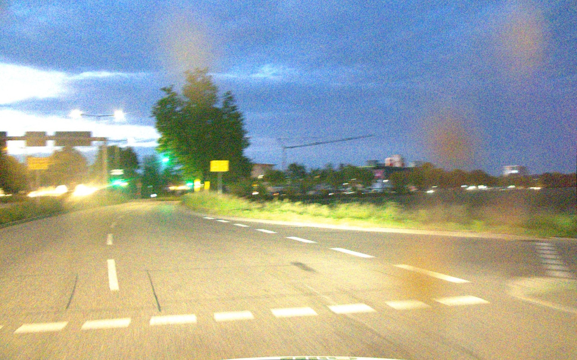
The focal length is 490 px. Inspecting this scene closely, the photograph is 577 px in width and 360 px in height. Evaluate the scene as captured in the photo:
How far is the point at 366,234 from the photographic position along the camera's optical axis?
47.8 ft

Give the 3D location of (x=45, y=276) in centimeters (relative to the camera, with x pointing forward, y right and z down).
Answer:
(848, -433, 166)

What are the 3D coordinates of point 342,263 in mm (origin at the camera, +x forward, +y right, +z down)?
(9206, 925, 1564)

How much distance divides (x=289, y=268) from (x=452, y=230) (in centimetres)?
703

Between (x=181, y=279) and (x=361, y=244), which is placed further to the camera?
(x=361, y=244)

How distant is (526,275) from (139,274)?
6.39 metres

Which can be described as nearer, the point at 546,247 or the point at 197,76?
the point at 546,247

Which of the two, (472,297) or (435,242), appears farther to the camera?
(435,242)

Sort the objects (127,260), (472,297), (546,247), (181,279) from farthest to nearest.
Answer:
(546,247), (127,260), (181,279), (472,297)

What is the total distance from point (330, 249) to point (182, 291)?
4.85m

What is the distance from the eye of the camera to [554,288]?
6295 millimetres

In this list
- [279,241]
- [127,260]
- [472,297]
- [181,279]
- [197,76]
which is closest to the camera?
[472,297]

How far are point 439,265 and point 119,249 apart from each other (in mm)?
7476

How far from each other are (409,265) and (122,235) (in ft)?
33.0

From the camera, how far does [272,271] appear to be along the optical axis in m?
8.49

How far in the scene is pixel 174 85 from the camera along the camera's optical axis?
42900 mm

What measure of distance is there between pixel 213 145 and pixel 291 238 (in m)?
27.3

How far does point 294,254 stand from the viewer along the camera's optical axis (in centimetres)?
1052

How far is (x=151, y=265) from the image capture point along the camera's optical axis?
370 inches

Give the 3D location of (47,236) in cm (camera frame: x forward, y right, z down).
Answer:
(1530, -776, 179)

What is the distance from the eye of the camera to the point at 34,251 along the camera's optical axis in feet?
38.3

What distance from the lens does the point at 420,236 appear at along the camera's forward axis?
1382 centimetres

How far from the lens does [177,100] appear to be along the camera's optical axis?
41.6 metres
